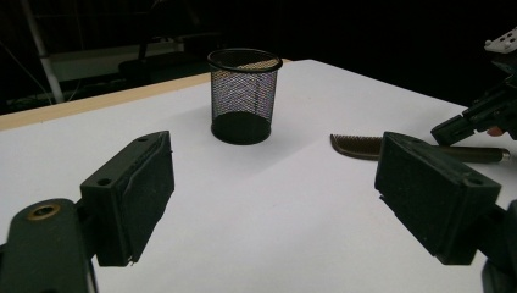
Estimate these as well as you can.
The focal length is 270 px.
The cup: how wide?
Answer:
7.5 centimeters
The cup is how far from the camera?
Answer:
31.0 centimeters
What's the physical length of the cup?
Answer:
12.8 centimeters
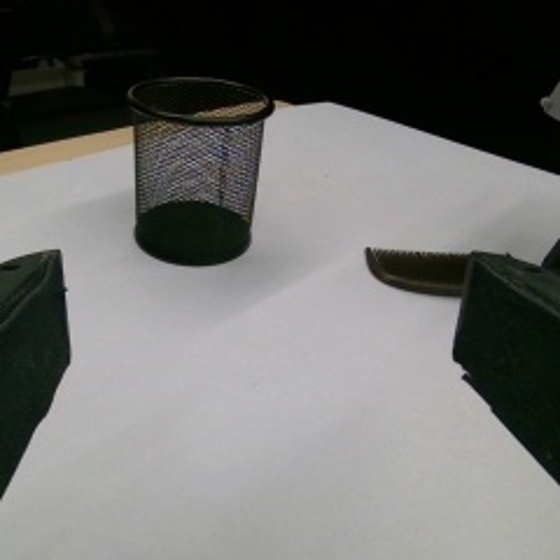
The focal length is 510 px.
The cup is how far from the camera?
Answer:
29.1 centimeters
